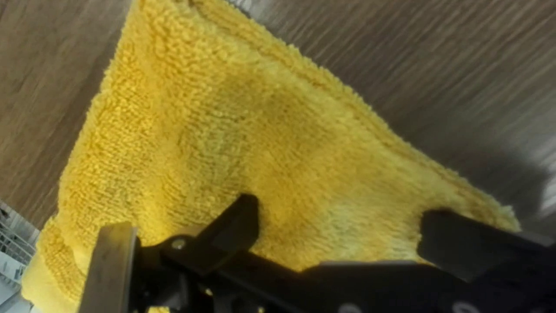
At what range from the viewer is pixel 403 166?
0.126 meters

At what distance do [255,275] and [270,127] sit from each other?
0.064 m

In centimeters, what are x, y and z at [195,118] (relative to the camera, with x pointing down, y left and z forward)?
(-1.6, 3.4, 13.1)

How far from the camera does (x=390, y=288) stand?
3.37 inches

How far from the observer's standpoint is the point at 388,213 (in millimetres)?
133

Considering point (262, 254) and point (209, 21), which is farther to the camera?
point (209, 21)

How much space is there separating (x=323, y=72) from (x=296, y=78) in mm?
11

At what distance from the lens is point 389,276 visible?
90mm

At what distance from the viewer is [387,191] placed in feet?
0.424

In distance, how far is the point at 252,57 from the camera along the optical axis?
0.404 feet

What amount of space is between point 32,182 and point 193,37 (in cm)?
12.6

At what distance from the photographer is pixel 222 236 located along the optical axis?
11.0cm

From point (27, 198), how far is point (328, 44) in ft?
0.589

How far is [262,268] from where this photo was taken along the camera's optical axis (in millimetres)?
86

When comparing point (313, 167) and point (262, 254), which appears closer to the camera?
point (262, 254)

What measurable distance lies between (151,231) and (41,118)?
78 mm

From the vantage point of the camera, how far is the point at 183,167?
141mm

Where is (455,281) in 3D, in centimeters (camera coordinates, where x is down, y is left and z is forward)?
(3.0, -4.3, 7.7)

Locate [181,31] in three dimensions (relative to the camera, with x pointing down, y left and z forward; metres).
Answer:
(-0.048, 0.037, 0.122)

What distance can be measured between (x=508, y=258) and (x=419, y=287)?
2.9cm

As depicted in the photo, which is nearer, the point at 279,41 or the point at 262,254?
the point at 262,254
